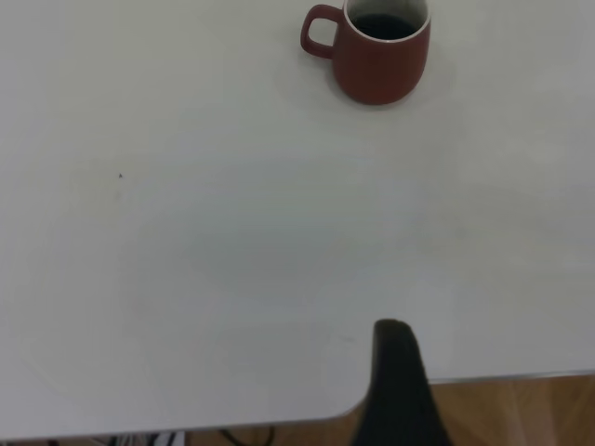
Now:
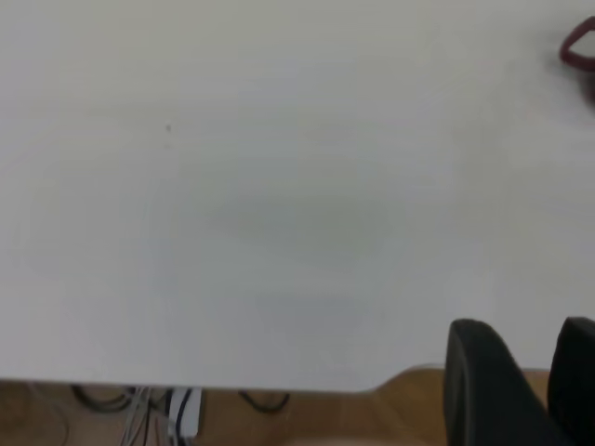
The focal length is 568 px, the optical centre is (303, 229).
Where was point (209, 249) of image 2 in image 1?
[169, 290]
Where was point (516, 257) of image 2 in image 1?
[471, 268]
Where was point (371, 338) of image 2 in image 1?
[338, 362]
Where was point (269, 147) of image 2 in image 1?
[221, 183]
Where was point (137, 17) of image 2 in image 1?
[80, 69]
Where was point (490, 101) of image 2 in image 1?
[431, 121]
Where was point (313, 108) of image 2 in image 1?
[262, 141]
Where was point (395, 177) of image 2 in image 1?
[347, 201]
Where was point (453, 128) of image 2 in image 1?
[398, 149]
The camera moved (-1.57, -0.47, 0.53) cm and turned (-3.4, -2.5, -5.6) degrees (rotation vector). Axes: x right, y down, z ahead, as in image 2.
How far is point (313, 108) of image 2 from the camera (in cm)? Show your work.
Same point in image 1: (262, 141)
Lens distortion: small
Without the rotation = (262, 141) rotated by (3.4, 2.5, 5.6) degrees = (297, 104)
Disparity in x = 297 − 313 = -16 px
Pixels from centre = 297 − 303 = -6 px
Depth = (focal length × move right − pixels from centre × move ahead) / disparity = (568 × (-1.57) − (-6) × 0.53) / (-16) = (-891.76 − (-3.18)) / (-16) = -888.58 / (-16) = 55.5 cm
